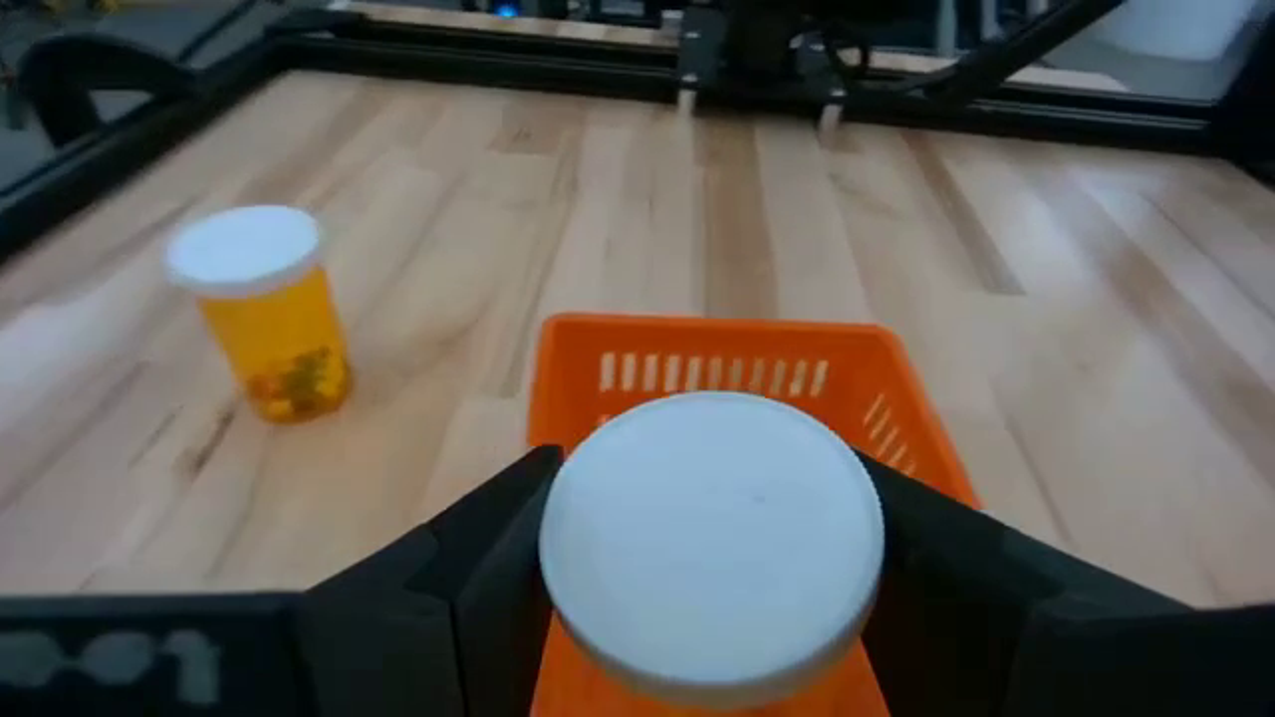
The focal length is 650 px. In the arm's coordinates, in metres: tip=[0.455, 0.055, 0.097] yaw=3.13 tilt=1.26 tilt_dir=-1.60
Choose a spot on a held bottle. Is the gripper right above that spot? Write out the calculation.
Held bottle: pixel (714, 548)
Going straight down, the gripper lands at: (701, 476)
Gap right in the image ≈ -0.002 m
Gap up in the image ≈ -0.026 m
Image right, in the arm's axes = (cos(yaw), sin(yaw)) = (cos(3.13), sin(3.13)) = (-1.000, 0.012)
Image up, in the arm's axes = (-sin(yaw), cos(yaw)) = (-0.012, -1.000)
Move = gap right × image right + gap up × image up = -0.002 × (-1.000, 0.012) + (-0.026) × (-0.012, -1.000) = (0.002, 0.026) m
Goal = tip + move = (0.455, 0.055) + (0.002, 0.026) = (0.457, 0.081) m
Distance to move = √(0.002² + 0.026²) = 0.026 m
Lined up (within 0.02 m)? 0.026 ≥ 0.02, so no
